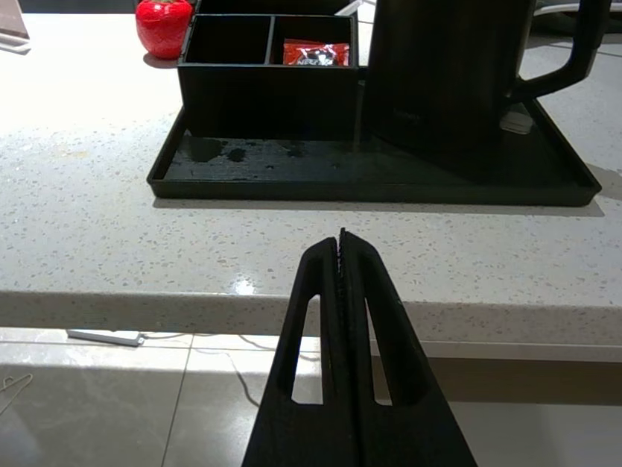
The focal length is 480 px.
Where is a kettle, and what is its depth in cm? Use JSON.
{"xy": [445, 84], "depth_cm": 38.3}
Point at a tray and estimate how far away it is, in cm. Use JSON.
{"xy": [527, 172], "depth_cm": 38.2}
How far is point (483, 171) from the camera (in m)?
0.384
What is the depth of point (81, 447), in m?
1.037
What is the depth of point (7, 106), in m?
0.497
